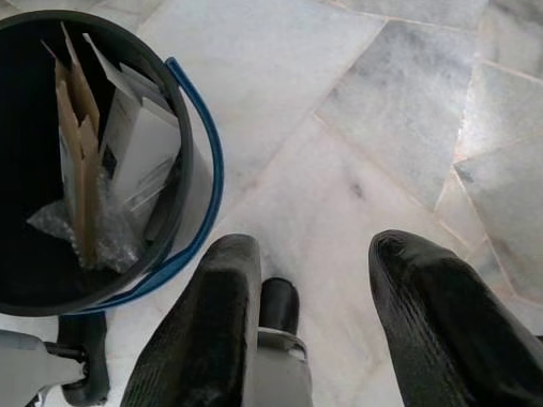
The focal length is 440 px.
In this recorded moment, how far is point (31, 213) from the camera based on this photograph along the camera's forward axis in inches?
21.54

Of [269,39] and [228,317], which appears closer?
[228,317]

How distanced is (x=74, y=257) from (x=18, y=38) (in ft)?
0.86

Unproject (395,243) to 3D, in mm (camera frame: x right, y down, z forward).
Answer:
(25, 8, 88)

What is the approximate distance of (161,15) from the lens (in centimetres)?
69.3

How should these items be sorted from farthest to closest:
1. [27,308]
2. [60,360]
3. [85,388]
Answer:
[85,388], [60,360], [27,308]

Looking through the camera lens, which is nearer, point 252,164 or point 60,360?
point 60,360

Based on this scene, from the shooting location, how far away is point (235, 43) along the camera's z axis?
0.69 meters

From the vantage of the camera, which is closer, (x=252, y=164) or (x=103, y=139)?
(x=103, y=139)

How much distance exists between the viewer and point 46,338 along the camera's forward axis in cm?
66.3

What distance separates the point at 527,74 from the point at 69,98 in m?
0.64

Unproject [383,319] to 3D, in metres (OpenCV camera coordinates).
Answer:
(0.023, 0.024, 0.090)

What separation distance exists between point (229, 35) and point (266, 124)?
0.15 m

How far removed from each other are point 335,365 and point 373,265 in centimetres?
59.9

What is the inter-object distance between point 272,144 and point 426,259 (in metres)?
0.60

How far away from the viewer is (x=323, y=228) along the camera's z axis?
663 mm

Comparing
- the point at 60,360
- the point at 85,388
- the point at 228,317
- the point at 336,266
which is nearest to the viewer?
the point at 228,317

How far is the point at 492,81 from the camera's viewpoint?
66.9 centimetres

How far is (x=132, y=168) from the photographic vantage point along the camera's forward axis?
20.91 inches

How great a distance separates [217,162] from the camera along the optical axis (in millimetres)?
521

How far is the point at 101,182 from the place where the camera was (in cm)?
53.6

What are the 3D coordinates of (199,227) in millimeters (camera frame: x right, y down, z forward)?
(-86, 29, 514)

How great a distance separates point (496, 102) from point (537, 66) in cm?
8.0
